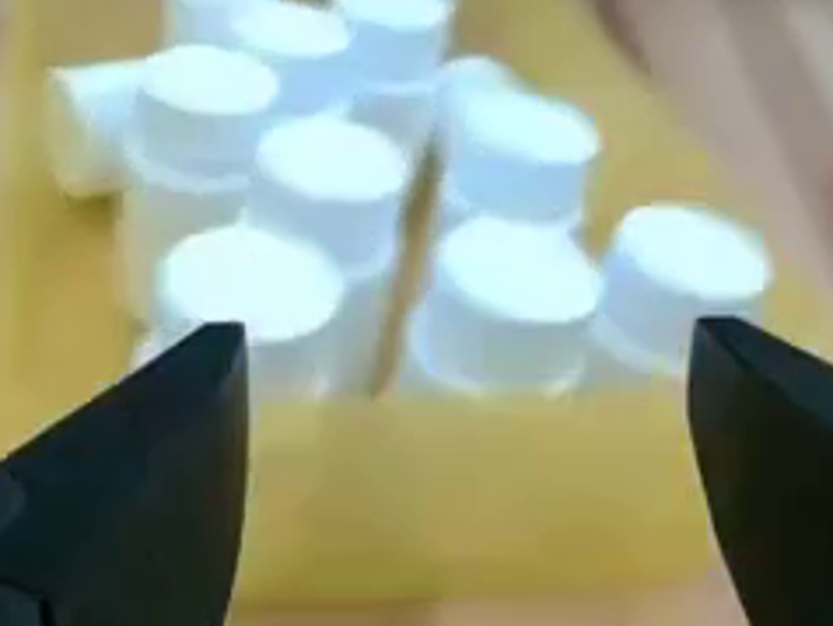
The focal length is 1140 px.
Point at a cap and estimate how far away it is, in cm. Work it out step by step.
Position in the image: (204, 82)
Endpoints: (138, 99), (263, 119)
Size in the image = sqrt((263 - 138)^2 + (119 - 99)^2) = 127 px
Real size: about 3.2 cm
Depth = focal length * real size / size in the image = 1140 * 3.2 / 127 = 28.7 cm
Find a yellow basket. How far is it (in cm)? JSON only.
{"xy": [421, 498], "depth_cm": 22.9}
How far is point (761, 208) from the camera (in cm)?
43.0
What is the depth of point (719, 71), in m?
0.536
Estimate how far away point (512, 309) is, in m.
0.228
